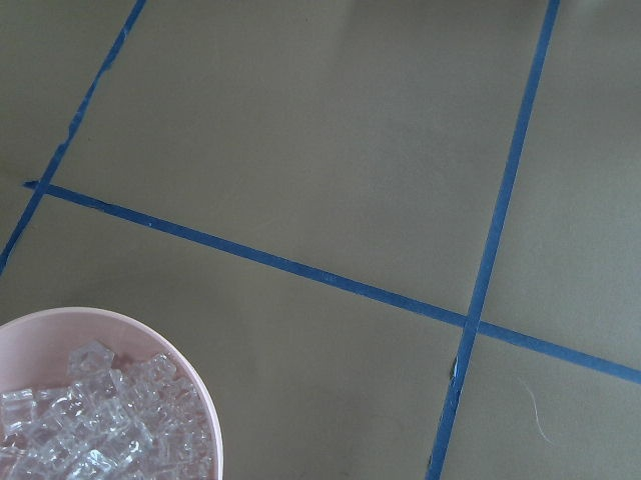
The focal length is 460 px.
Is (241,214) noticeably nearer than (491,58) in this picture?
Yes

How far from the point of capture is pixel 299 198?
413mm

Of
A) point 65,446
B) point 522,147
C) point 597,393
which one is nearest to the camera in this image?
point 65,446

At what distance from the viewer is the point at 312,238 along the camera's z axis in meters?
0.402

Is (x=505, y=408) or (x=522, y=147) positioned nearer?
(x=505, y=408)

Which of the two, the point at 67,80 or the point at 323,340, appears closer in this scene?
the point at 323,340

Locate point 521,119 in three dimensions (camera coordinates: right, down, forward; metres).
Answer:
(0.182, -0.109, 0.423)

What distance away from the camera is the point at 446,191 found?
1.336ft

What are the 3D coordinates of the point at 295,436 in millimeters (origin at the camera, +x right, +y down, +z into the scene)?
(-20, 154, 359)

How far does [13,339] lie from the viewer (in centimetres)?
30.6

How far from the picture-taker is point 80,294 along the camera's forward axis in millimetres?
399

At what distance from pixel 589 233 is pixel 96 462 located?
1.359ft

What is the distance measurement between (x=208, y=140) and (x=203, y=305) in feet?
0.507

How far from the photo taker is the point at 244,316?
38.7cm

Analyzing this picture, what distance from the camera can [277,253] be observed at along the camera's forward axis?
0.400 meters

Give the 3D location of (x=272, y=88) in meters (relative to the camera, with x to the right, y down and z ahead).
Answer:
(-0.047, -0.144, 0.445)

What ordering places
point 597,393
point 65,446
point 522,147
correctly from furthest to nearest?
point 522,147, point 597,393, point 65,446

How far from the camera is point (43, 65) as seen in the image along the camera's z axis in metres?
0.467

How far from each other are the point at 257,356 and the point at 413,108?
0.263 metres

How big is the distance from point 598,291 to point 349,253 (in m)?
0.205

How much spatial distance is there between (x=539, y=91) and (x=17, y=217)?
0.494 m

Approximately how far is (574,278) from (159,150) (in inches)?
15.00

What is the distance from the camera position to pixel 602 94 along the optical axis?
42.5cm
